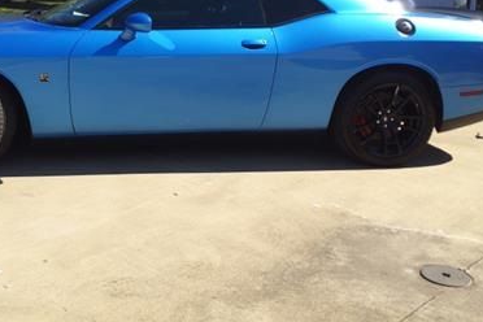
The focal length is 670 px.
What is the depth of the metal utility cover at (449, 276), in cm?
324.4
